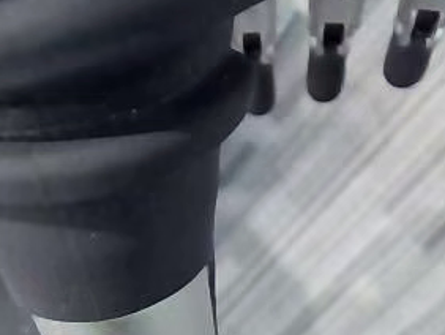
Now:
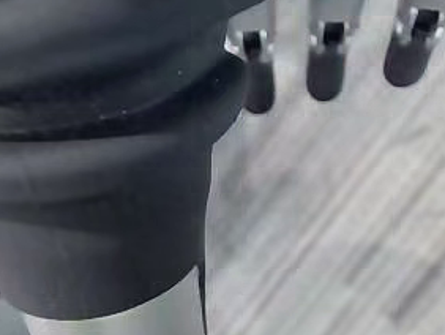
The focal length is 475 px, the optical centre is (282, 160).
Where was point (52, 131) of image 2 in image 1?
on the gripper
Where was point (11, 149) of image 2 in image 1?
on the gripper
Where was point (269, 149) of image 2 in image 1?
hidden
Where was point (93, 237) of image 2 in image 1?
on the gripper
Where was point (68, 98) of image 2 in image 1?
on the gripper
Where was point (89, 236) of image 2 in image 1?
on the gripper
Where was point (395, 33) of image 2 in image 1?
on the gripper
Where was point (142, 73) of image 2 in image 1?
on the gripper
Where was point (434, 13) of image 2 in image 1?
on the gripper
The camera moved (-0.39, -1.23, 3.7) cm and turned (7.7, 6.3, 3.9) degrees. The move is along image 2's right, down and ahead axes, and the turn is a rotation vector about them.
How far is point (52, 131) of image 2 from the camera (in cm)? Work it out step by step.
Same point in image 1: it moves with the camera, so can't triangulate
Depth ~ 5.8 cm
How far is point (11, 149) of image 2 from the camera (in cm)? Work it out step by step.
Same point in image 1: it moves with the camera, so can't triangulate
Depth ~ 5.8 cm
